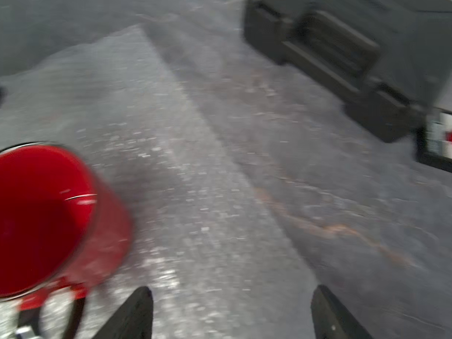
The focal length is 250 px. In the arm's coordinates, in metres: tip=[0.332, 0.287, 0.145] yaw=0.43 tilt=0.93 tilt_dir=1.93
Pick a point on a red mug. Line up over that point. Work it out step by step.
Red mug: pixel (34, 228)
Spot straight below the gripper: (220, 303)
Error right in the picture ≈ -0.146 m
Error up in the picture ≈ 0.047 m
Picture right, in the arm's axes = (cos(yaw), sin(yaw)) = (cos(0.43), sin(0.43)) = (0.909, 0.417)
Picture up, in the arm's axes = (-sin(yaw), cos(yaw)) = (-0.417, 0.909)
Move = error right × picture right + error up × picture up = -0.146 × (0.909, 0.417) + 0.047 × (-0.417, 0.909) = (-0.152, -0.018) m
Target = tip + move = (0.332, 0.287) + (-0.152, -0.018) = (0.180, 0.269) m
Length of the move = √((-0.152)² + (-0.018)²) = 0.153 m
Lined up before the move (within 0.02 m)? 0.153 ≥ 0.02, so no
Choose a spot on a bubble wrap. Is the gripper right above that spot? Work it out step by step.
Bubble wrap: pixel (102, 101)
Spot straight below the gripper: (220, 303)
Error right in the picture ≈ -0.148 m
Error up in the picture ≈ 0.202 m
Picture right, in the arm's axes = (cos(yaw), sin(yaw)) = (cos(0.43), sin(0.43)) = (0.909, 0.417)
Picture up, in the arm's axes = (-sin(yaw), cos(yaw)) = (-0.417, 0.909)
Move = error right × picture right + error up × picture up = -0.148 × (0.909, 0.417) + 0.202 × (-0.417, 0.909) = (-0.219, 0.122) m
Target = tip + move = (0.332, 0.287) + (-0.219, 0.122) = (0.113, 0.409) m
Length of the move = √((-0.219)² + 0.122²) = 0.251 m
Lined up (within 0.02 m)? 0.251 ≥ 0.02, so no
